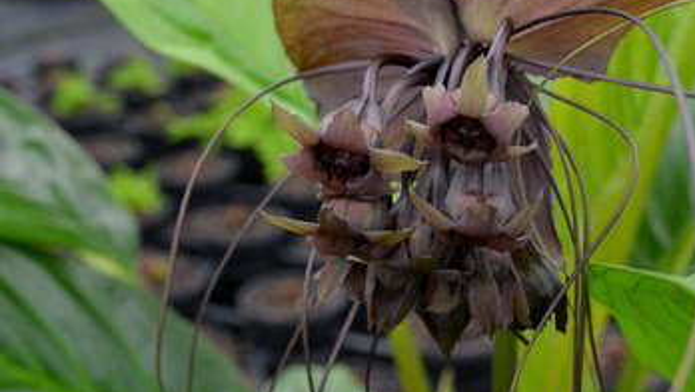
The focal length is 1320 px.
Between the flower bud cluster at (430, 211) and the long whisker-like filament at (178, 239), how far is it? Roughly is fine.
Roughly 135 mm
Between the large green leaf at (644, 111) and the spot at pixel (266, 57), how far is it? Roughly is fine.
Roughly 191 mm
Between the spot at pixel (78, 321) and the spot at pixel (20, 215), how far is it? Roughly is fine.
Roughly 63 mm
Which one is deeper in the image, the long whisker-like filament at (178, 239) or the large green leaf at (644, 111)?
The large green leaf
